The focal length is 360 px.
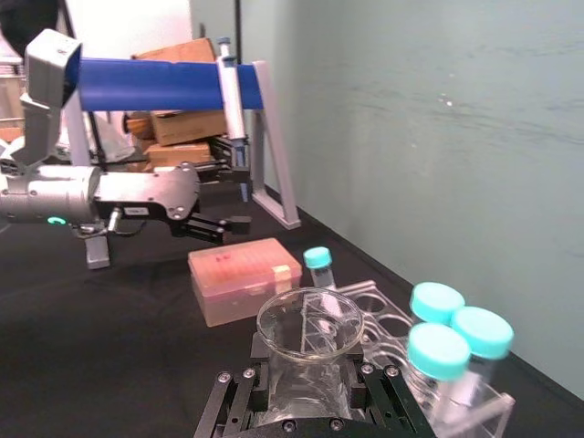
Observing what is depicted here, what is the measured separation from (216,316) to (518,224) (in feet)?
2.03

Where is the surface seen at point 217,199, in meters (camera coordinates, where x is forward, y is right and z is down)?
(0.749, -0.152, -0.043)

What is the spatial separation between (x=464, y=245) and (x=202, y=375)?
2.268ft

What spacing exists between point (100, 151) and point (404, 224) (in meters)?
0.97

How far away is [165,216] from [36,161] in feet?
0.38

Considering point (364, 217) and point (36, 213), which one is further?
point (364, 217)

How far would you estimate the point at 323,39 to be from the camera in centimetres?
114.0

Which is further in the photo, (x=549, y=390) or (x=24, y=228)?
(x=24, y=228)

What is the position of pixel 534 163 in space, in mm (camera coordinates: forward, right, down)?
(654, 447, -103)

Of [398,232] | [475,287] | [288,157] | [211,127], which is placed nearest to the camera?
[475,287]

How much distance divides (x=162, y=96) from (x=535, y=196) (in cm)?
66.6

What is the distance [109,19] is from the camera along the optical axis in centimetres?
220.8

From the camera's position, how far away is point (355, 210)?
1162 mm

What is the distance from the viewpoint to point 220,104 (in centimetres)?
53.9

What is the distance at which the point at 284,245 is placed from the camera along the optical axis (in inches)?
22.75

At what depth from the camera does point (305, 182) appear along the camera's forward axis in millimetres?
1416

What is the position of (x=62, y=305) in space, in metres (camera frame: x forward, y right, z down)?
(0.421, -0.269, 0.101)

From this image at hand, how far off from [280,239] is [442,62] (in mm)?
548

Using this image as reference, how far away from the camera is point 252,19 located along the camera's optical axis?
1563 millimetres

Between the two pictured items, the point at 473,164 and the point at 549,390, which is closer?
the point at 549,390

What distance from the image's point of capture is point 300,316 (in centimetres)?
15.8

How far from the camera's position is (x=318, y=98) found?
1.23m

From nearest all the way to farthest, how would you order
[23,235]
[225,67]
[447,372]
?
[447,372] → [225,67] → [23,235]
